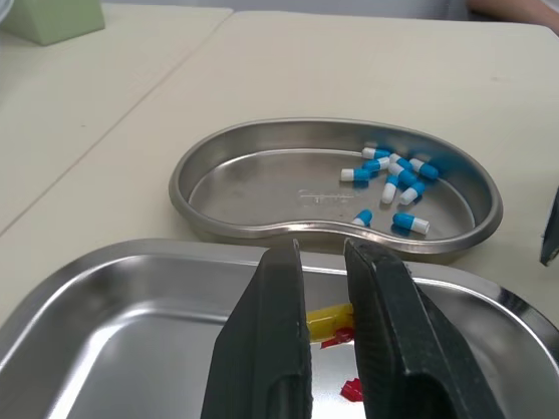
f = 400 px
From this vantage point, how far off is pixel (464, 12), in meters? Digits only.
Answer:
0.973
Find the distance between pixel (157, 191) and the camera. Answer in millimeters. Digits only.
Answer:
254
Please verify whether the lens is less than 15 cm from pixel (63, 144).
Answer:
no
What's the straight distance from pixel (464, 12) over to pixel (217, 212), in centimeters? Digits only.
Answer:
102.1
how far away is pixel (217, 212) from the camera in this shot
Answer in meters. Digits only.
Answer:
0.232
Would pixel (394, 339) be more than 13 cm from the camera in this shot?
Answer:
no
